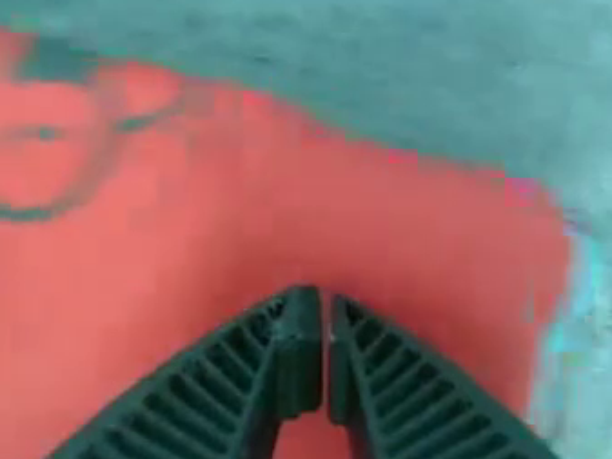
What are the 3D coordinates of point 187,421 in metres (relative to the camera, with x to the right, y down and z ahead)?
(-0.014, 0.024, 0.104)

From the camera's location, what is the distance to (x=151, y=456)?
0.10 metres

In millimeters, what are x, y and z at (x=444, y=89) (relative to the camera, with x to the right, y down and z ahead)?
(35, -36, 205)

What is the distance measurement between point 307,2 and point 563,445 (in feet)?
0.43

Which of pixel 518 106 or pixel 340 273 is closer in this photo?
pixel 340 273

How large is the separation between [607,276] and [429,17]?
0.08 m

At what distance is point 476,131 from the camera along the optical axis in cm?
20.7

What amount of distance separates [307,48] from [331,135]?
30mm

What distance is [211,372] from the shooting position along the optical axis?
4.45 inches

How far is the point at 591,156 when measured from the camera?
21.2cm

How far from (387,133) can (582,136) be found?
54 millimetres

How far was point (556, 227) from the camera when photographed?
18.8cm

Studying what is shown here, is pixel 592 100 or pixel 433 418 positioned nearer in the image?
pixel 433 418

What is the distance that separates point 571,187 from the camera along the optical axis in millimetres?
211

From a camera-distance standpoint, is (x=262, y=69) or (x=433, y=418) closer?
(x=433, y=418)

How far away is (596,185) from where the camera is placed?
0.697ft

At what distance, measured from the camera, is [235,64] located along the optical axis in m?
0.20

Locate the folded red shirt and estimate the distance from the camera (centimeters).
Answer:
(35, 343), 16.1 centimeters
